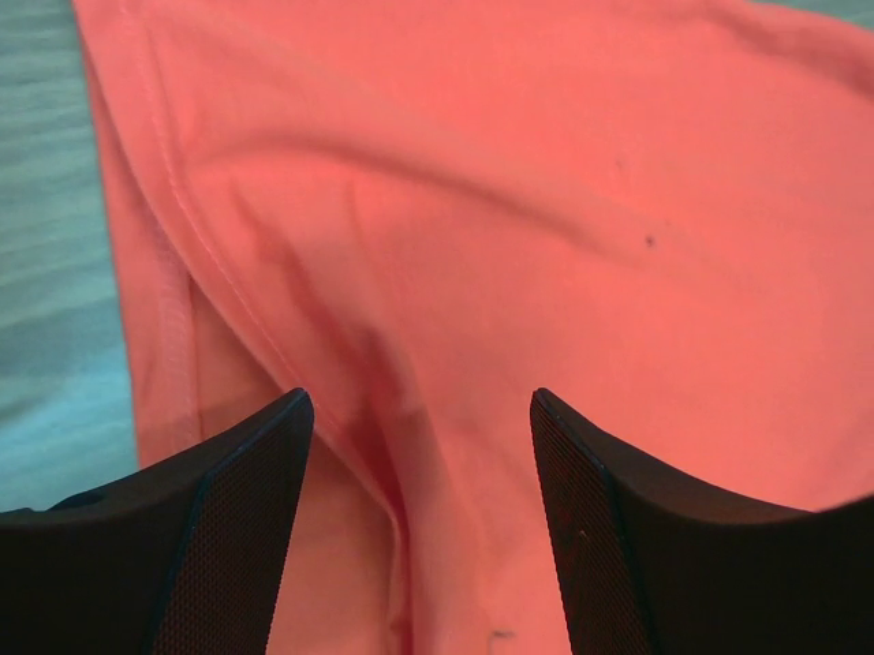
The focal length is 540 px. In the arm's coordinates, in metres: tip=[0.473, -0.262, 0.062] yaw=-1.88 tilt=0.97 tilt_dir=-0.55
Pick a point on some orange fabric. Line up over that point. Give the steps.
Orange fabric: at (419, 212)
Where the gripper would land: (383, 385)
Offset right in the image ≈ 0.013 m
Offset up in the image ≈ 0.064 m
Image right, in the arm's axes = (cos(yaw), sin(yaw)) = (cos(-1.88), sin(-1.88)) = (-0.304, -0.953)
Image up, in the arm's axes = (-sin(yaw), cos(yaw)) = (0.953, -0.304)
Move = offset right * image right + offset up * image up = 0.013 * (-0.304, -0.953) + 0.064 * (0.953, -0.304) = (0.057, -0.032) m
Target = tip + move = (0.473, -0.262) + (0.057, -0.032) = (0.530, -0.294) m
Length of the move = sqrt(0.057^2 + (-0.032)^2) = 0.065 m
Lined up to begin with (within 0.02 m)? 0.065 >= 0.02, so no
